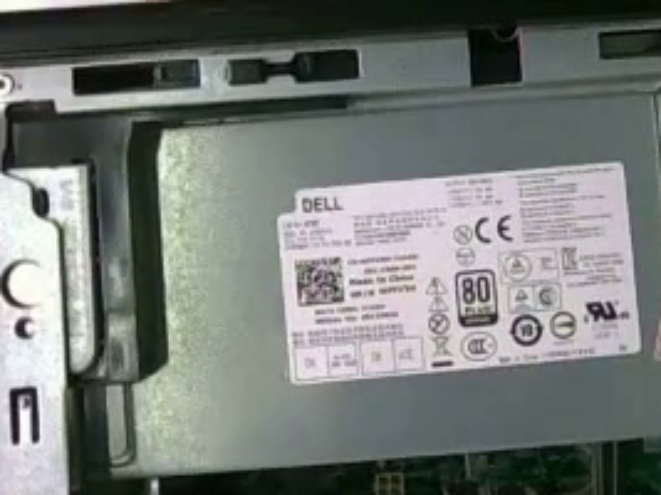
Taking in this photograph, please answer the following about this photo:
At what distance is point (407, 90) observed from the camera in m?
0.206

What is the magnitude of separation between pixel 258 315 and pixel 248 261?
0.040 feet

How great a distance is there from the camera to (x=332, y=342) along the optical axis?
219 mm

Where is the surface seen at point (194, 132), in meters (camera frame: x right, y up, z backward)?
(-0.030, 0.026, -0.217)

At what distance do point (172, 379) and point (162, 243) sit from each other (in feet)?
0.098

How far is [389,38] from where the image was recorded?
0.204 m

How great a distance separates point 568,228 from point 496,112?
30 millimetres

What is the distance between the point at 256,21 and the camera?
205 mm

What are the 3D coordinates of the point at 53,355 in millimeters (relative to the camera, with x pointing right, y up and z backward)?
(-56, -21, -208)

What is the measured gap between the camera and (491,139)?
0.700 ft

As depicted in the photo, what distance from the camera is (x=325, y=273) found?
218 mm

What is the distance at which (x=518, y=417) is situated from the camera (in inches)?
8.53

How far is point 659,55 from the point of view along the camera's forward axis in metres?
0.203

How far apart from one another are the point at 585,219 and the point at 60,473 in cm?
12.2

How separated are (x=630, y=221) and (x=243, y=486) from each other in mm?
200

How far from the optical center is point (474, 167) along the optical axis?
0.214 meters

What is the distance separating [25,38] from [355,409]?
0.346 ft

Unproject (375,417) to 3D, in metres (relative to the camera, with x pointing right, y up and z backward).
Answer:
(0.010, -0.037, -0.219)
